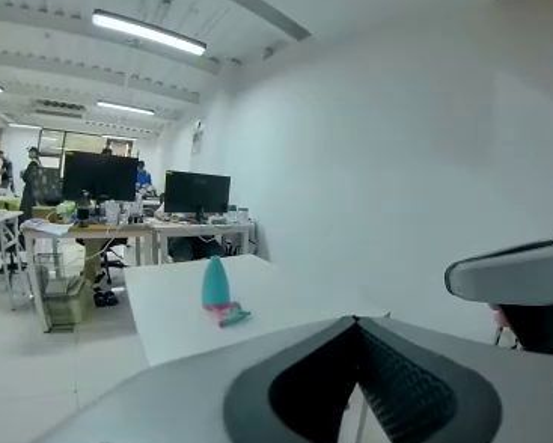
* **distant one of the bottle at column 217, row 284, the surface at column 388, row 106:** The surface at column 388, row 106
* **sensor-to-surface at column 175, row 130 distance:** 4.62 m
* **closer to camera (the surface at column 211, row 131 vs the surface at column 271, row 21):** The surface at column 271, row 21
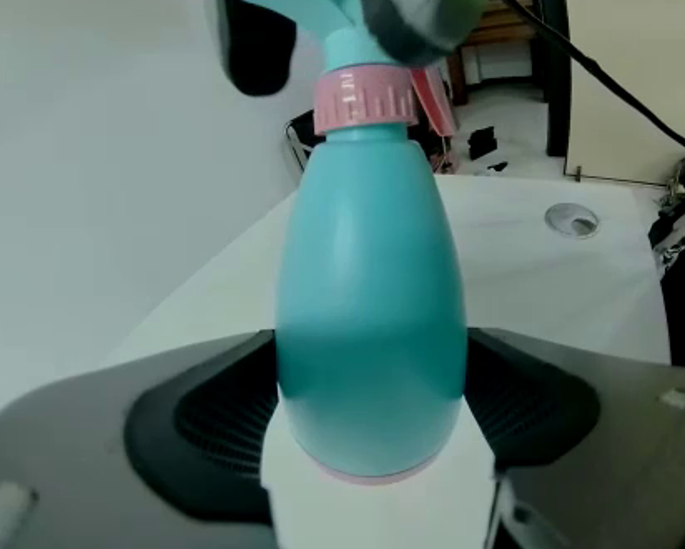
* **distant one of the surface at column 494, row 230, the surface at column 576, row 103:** The surface at column 576, row 103
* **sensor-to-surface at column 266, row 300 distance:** 0.31 m
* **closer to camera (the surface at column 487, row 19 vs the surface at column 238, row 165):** The surface at column 238, row 165
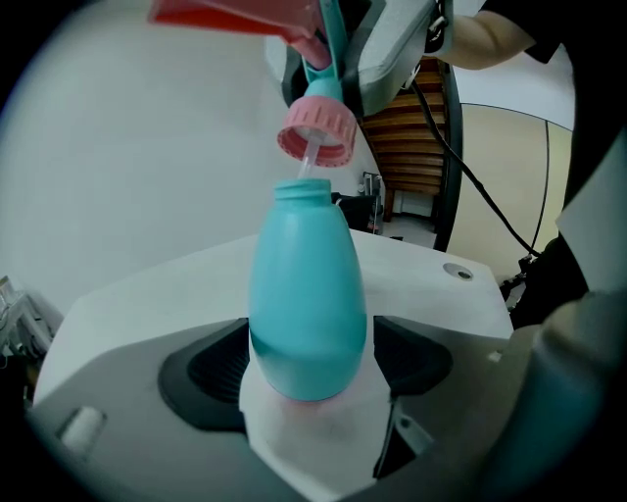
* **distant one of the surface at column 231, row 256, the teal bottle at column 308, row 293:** The surface at column 231, row 256
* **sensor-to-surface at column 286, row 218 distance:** 0.06 m
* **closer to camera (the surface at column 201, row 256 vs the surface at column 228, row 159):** The surface at column 201, row 256
